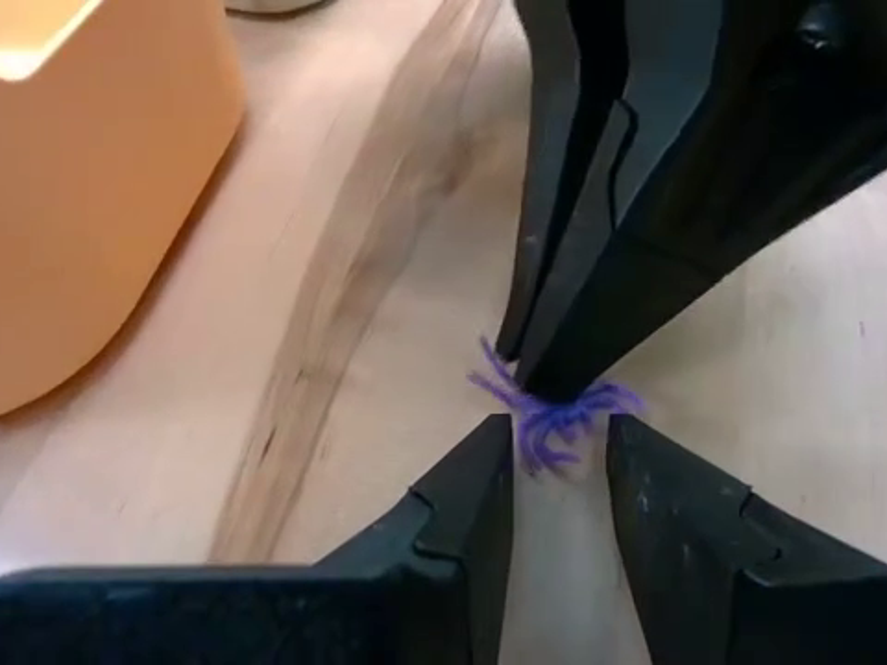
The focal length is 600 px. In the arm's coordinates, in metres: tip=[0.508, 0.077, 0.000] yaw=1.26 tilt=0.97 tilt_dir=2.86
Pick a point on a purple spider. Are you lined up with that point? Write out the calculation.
Purple spider: at (546, 411)
Going straight down, the gripper lands at: (562, 448)
Offset right in the picture: about -0.003 m
Offset up in the picture: about 0.009 m
Picture right, in the arm's axes = (cos(yaw), sin(yaw)) = (cos(1.26), sin(1.26)) = (0.306, 0.952)
Picture up, in the arm's axes = (-sin(yaw), cos(yaw)) = (-0.952, 0.306)
Move = offset right * picture right + offset up * picture up = -0.003 * (0.306, 0.952) + 0.009 * (-0.952, 0.306) = (-0.009, 0.000) m
New position = tip + move = (0.508, 0.077) + (-0.009, 0.000) = (0.499, 0.077) m
Distance to move = sqrt((-0.009)^2 + 0.000^2) = 0.009 m
Lined up (within 0.02 m)? 0.009 < 0.02, so yes
